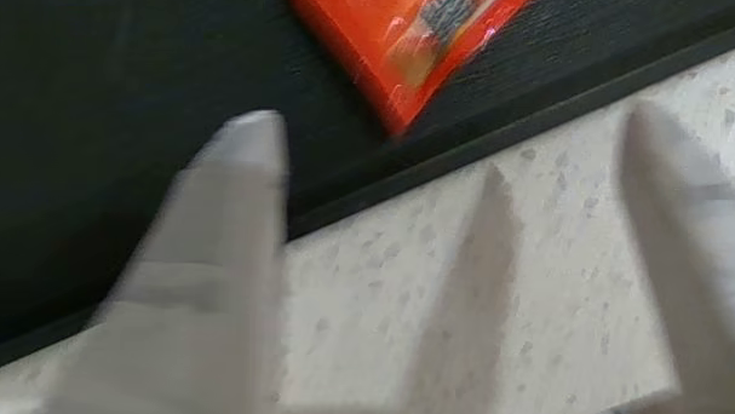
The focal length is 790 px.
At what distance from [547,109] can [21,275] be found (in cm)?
12.5

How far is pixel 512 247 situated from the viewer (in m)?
0.185

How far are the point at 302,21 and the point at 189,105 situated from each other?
0.100ft

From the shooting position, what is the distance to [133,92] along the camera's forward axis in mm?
169

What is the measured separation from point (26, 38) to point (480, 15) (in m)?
0.094

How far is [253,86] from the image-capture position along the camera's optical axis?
17.1 centimetres

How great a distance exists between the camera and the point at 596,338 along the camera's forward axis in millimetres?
194

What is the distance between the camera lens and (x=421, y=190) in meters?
0.180

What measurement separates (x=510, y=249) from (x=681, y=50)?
6.0cm

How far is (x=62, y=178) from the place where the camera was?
173 millimetres

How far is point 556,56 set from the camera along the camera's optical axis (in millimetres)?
174

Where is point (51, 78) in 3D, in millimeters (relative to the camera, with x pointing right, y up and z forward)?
(-67, 27, 166)

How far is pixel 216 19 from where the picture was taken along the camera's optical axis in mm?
166

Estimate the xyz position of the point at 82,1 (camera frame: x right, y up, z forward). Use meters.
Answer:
(-0.059, 0.042, 0.162)

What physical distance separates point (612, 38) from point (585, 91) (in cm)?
1.3

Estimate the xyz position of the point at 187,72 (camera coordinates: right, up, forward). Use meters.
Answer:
(-0.039, 0.029, 0.169)

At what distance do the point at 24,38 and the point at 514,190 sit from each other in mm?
111

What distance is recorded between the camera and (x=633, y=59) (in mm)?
176
